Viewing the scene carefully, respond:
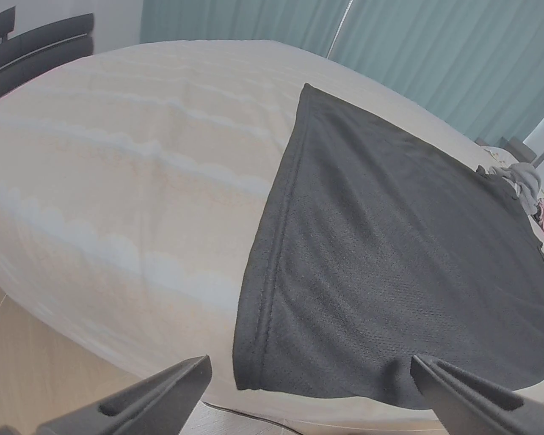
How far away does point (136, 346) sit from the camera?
0.114 meters

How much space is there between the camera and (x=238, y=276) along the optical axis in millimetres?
107

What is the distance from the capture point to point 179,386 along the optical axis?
6.3 cm

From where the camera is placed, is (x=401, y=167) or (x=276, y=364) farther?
(x=401, y=167)

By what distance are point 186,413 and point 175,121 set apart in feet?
0.691

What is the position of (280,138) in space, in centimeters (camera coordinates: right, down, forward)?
(0.6, -7.6, 20.9)

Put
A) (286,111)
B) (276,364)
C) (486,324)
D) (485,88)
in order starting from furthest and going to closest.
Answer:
1. (485,88)
2. (286,111)
3. (486,324)
4. (276,364)

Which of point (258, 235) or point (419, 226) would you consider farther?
point (419, 226)

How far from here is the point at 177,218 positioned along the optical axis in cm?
12.1

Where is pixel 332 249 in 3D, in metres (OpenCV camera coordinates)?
(0.035, 0.018, 0.123)

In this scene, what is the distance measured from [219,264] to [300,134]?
0.527 feet

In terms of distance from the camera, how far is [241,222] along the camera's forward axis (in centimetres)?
12.9

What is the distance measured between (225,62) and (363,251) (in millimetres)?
463

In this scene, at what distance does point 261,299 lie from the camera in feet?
0.329

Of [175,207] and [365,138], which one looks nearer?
[175,207]

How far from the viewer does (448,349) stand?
0.095m

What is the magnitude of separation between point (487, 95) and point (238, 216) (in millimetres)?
2050

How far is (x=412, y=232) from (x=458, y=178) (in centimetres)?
25.5

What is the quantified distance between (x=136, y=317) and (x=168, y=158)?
0.105 metres

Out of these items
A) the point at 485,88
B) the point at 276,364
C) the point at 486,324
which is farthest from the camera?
the point at 485,88

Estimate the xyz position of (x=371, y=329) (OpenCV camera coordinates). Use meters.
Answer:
(0.051, 0.059, 0.097)

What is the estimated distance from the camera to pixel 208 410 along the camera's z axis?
0.338 m

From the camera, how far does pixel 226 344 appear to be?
9.7 cm
